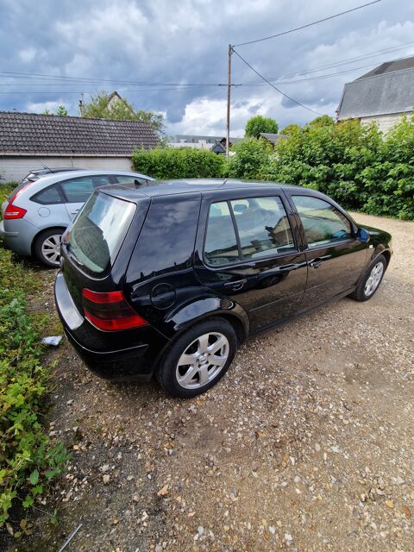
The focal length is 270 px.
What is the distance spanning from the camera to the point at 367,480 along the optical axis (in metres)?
1.78

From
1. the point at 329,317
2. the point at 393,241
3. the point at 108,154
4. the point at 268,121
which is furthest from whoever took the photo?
the point at 268,121

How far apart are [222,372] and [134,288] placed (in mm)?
1200

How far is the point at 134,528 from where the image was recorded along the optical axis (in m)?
1.52

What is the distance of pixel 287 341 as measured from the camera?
9.95 feet

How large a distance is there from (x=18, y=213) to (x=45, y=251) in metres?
0.69

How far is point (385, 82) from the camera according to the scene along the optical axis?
28297mm

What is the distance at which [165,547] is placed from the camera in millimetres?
1458

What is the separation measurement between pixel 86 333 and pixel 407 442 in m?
2.50

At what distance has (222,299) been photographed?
84.2 inches

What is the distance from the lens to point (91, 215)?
2336 mm

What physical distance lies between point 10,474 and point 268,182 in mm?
3048

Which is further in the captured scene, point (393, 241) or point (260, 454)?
point (393, 241)

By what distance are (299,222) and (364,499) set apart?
85.1 inches

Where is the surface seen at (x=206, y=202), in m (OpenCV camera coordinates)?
(0.00, -0.57, 2.08)

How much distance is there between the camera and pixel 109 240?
74.0 inches

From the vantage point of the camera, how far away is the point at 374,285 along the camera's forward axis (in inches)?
155

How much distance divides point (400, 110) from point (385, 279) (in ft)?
102

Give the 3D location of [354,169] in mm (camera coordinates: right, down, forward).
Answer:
(4845, -3489, 8859)

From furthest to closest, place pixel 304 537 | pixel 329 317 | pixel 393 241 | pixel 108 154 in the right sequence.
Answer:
pixel 108 154 > pixel 393 241 > pixel 329 317 > pixel 304 537

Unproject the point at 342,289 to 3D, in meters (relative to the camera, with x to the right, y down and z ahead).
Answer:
(1.70, 0.17, 3.39)

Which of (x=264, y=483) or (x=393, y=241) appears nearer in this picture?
(x=264, y=483)

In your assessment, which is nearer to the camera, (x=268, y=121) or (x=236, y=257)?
(x=236, y=257)
